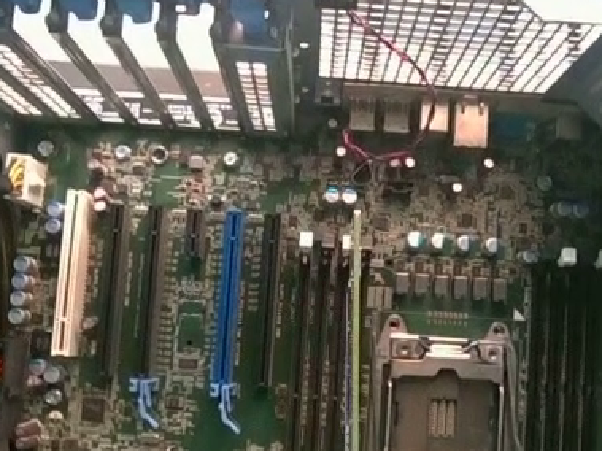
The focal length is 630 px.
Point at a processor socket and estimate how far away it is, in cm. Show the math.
Position in the image: (440, 440)
Edge pixels: (372, 412), (513, 420)
Size in the image = sqrt((513 - 372)^2 + (420 - 412)^2) = 141 px
Physical size: about 7.5 cm
Depth = focal length * physical size / size in the image = 630 * 7.5 / 141 = 33.5 cm
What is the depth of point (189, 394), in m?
0.328
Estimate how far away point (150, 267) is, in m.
0.325
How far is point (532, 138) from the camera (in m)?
0.343
